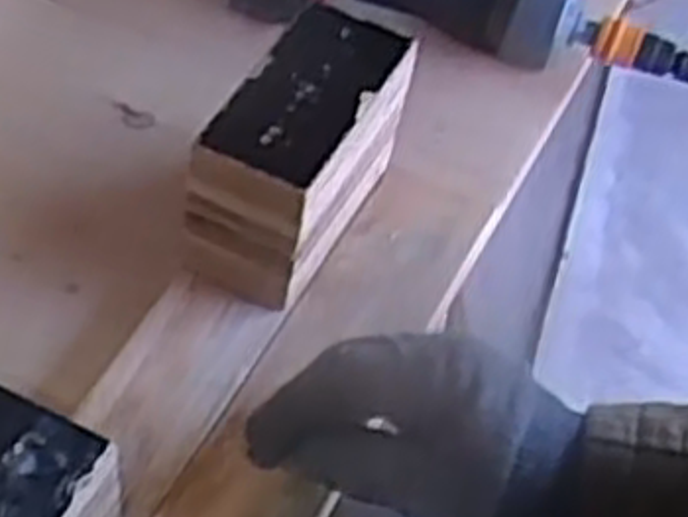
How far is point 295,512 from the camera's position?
0.584 m

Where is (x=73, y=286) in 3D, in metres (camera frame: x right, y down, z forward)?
(-0.138, 0.014, 0.693)

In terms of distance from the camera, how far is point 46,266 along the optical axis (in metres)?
0.701

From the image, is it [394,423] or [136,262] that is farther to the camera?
[136,262]

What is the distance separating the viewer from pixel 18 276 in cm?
69.6

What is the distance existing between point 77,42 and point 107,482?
360mm

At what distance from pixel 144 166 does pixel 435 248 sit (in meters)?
0.166

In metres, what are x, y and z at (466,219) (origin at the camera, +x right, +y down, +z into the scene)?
(0.062, -0.020, 0.717)

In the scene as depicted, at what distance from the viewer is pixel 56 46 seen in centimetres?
79.6

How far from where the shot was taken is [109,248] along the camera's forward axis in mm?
709

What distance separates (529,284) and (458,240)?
79.3 centimetres

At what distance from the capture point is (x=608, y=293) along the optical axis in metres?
1.443

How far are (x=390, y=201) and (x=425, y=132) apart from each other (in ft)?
0.204

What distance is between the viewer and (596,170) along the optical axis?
1.522 metres

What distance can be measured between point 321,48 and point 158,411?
18.8 cm

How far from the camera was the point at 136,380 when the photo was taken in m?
0.630

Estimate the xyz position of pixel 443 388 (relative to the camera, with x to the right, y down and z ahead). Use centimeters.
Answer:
(3.7, 4.9, 52.4)

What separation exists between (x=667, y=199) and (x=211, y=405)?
973mm

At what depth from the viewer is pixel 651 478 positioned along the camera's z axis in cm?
51.5
